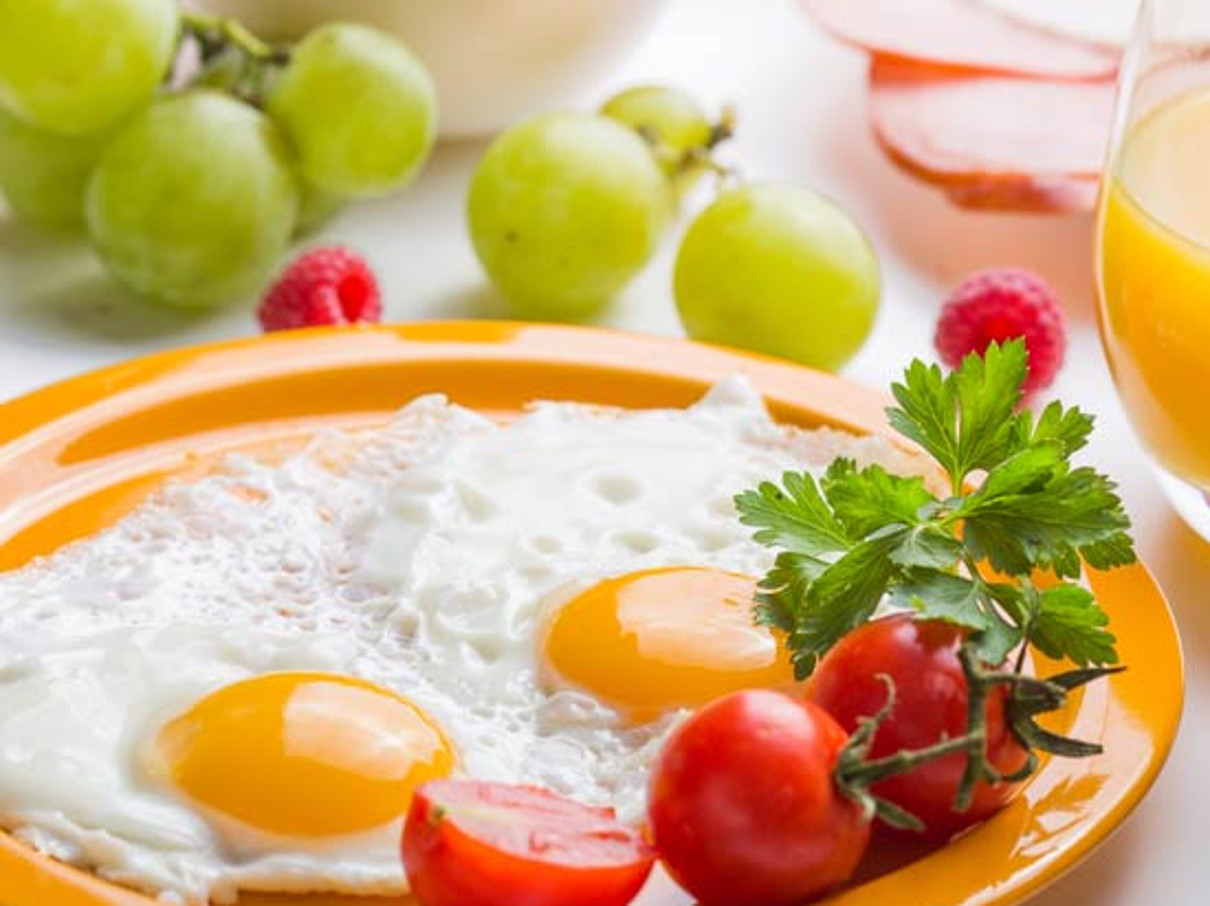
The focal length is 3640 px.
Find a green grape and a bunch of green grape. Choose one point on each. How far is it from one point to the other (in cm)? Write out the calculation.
Green grape: at (192, 201), depth ≈ 61.5 cm
Bunch of green grape: at (628, 205), depth ≈ 62.5 cm
Difference in the image plane ≈ 7.3 cm
Depth difference = 62.5 - 61.5 = 1.0 cm
Straight-line distance = √(difference in the image plane² + depth difference²) = √(7.3² + 1.0²) = 7.4 cm
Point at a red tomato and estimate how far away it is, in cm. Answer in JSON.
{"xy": [518, 863], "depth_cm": 44.7}
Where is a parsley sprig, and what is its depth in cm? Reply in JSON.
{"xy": [955, 546], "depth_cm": 48.7}
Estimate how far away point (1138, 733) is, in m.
0.498
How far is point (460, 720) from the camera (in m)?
0.499
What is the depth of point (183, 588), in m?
0.523
